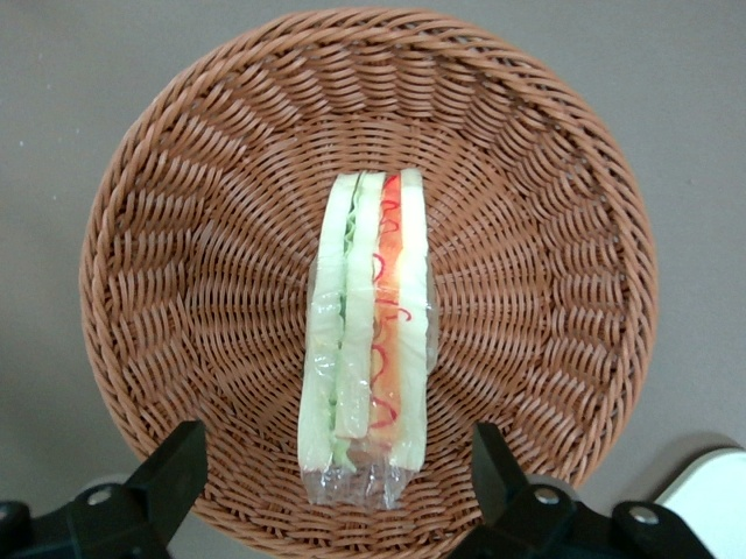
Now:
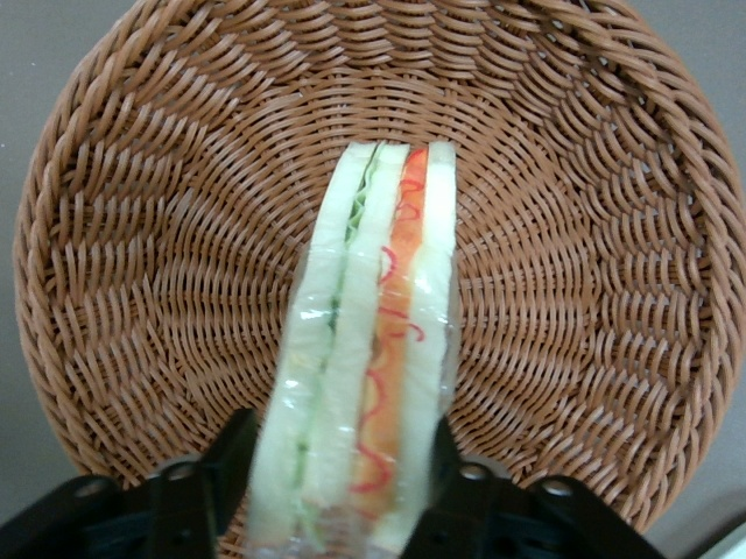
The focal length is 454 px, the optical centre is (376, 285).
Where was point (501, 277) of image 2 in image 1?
[468, 271]
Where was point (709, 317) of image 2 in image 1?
[627, 288]
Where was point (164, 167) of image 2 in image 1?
[190, 204]
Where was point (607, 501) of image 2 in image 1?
[568, 444]
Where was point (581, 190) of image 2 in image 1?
[526, 196]
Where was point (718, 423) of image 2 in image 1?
[644, 372]
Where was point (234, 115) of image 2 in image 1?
[244, 159]
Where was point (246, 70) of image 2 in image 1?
[252, 124]
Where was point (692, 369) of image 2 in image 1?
[621, 331]
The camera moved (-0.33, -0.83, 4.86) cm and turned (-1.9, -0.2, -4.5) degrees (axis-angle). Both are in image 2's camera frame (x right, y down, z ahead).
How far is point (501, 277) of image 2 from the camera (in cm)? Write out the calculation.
In image 1: (468, 271)
Lens distortion: small
Without the rotation = (468, 271) rotated by (1.9, 0.2, 4.5) degrees = (471, 263)
Parallax in x = 471 - 501 = -30 px
Pixels from centre = 471 - 376 = 95 px
Depth = (focal length * move right - pixels from centre * move ahead) / parallax = (454 * (-0.33) - 95 * 4.86) / (-30) = (-149.82 - 461.7) / (-30) = -611.52 / (-30) = 20.4 cm
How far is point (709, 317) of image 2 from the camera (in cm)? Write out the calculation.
In image 1: (627, 288)
Lens distortion: small
Without the rotation = (627, 288) rotated by (1.9, 0.2, 4.5) degrees = (629, 293)
Parallax in x = 629 - 709 = -80 px
Pixels from centre = 629 - 376 = 253 px
Depth = (focal length * move right - pixels from centre * move ahead) / parallax = (454 * (-0.33) - 253 * 4.86) / (-80) = (-149.82 - 1229.58) / (-80) = -1379.4 / (-80) = 17.2 cm
